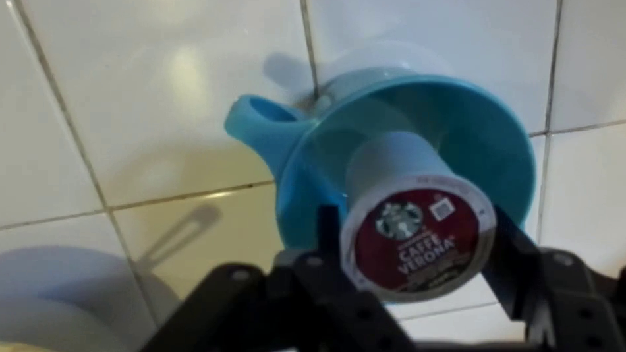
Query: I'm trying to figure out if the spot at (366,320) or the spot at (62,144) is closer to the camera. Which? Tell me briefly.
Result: The spot at (366,320).
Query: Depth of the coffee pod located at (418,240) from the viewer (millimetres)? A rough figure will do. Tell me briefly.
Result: Looks like 146 mm.
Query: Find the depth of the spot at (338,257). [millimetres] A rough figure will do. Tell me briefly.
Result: That's 130 mm.
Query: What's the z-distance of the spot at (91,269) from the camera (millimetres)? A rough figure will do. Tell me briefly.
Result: The depth is 258 mm.
